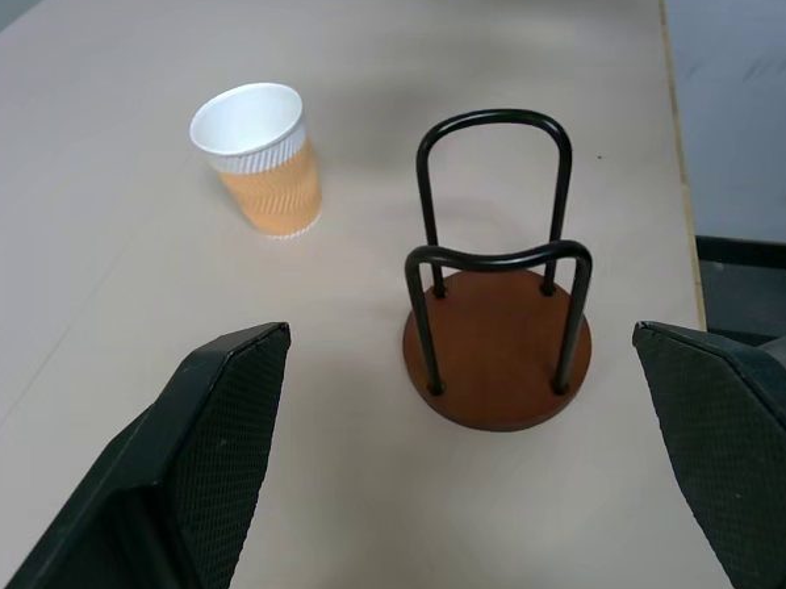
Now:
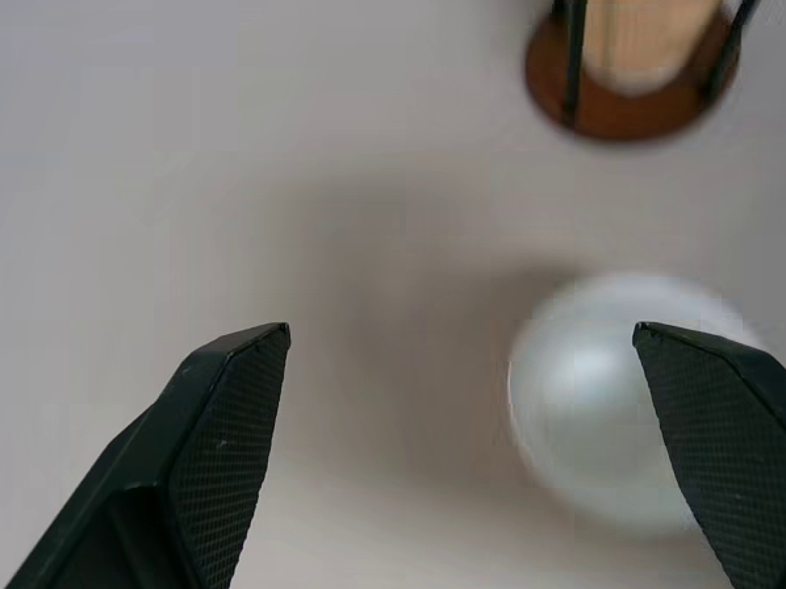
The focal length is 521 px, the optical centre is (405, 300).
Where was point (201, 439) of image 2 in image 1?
on the gripper
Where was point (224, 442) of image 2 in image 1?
on the gripper
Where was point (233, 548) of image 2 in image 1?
on the gripper
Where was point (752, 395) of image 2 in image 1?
on the gripper
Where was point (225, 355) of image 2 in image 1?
on the gripper
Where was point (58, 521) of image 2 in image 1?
on the gripper
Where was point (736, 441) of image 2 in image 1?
on the gripper
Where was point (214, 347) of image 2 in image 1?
on the gripper
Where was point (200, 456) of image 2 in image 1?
on the gripper
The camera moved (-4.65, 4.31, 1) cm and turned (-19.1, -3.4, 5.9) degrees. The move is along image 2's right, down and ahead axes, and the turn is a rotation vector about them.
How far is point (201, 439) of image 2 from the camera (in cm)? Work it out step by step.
In image 1: it moves with the camera, so can't triangulate
Estimated depth ≈ 6.5 cm
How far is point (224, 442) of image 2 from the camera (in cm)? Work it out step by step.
In image 1: it moves with the camera, so can't triangulate
Estimated depth ≈ 7.1 cm
